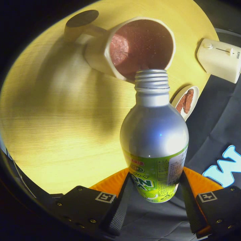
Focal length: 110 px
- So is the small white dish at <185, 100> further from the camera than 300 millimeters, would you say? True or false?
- True
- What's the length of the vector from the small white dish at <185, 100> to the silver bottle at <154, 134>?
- About 426 millimeters.
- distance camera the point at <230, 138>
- It's about 377 millimeters away.
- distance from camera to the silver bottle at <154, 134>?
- Roughly 72 millimeters.
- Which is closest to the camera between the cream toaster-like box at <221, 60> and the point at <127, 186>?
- The point at <127, 186>, I think.
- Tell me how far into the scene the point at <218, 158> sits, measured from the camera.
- Approximately 428 millimeters.
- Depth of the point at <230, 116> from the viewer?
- Around 382 millimeters.
